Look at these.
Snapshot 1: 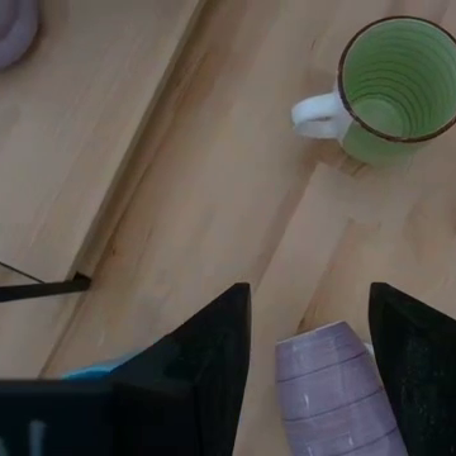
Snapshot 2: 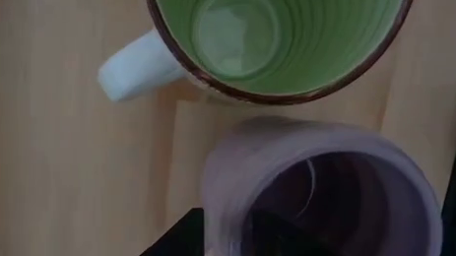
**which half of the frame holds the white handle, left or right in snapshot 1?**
Right.

